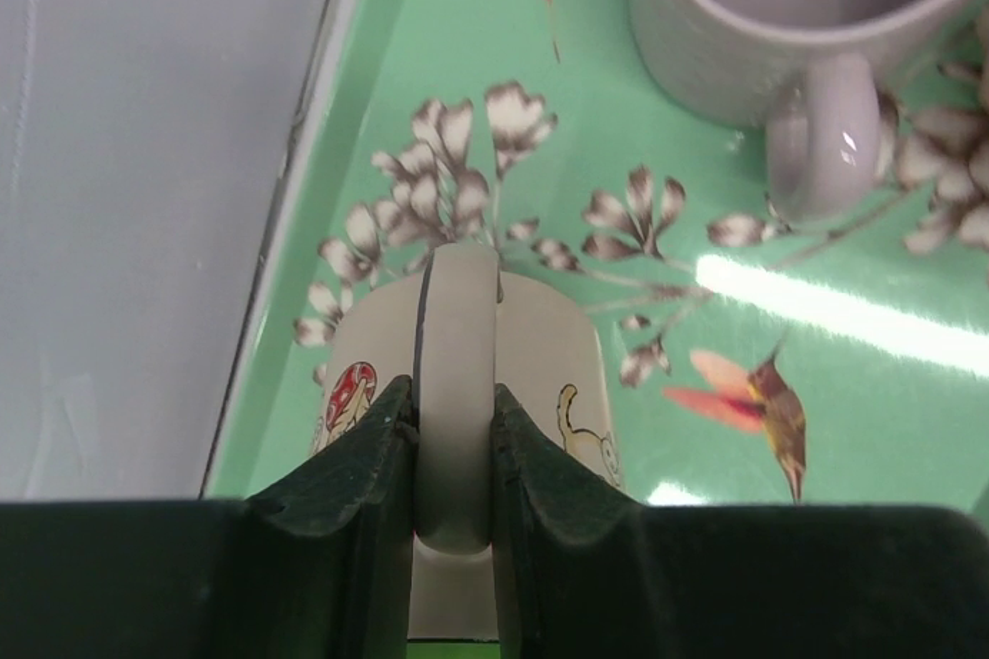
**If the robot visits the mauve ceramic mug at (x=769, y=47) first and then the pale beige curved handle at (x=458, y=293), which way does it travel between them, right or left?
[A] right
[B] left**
B

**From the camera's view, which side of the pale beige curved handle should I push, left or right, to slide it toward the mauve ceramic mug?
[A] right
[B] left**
B

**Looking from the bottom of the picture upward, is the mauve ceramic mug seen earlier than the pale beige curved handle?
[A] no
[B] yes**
A

